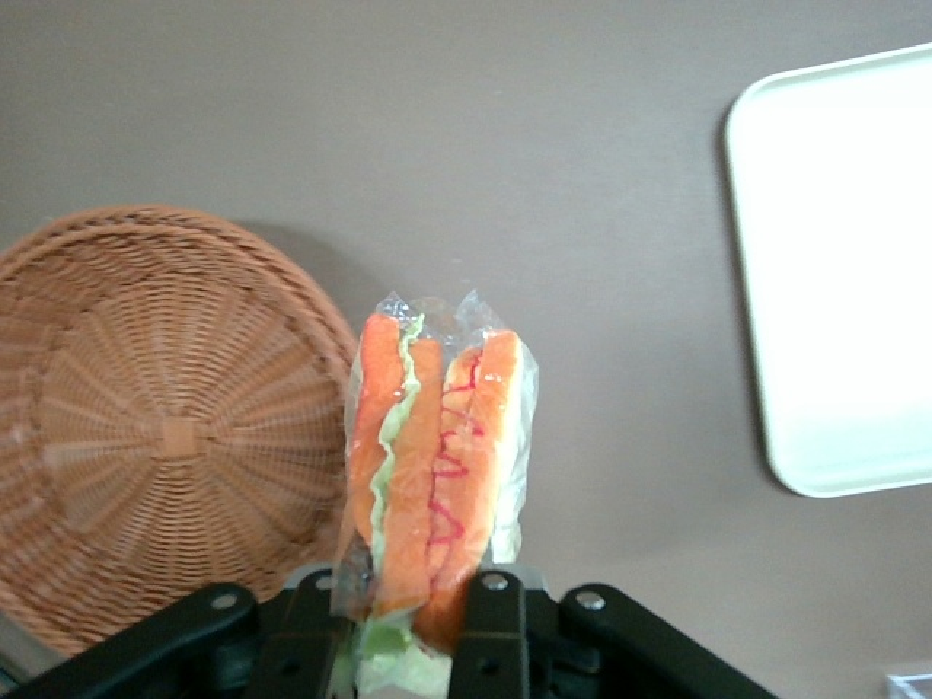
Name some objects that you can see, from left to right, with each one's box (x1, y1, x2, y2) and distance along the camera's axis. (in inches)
- brown wicker basket: [0, 207, 354, 654]; 14.6 in
- white tray: [725, 44, 932, 497]; 13.7 in

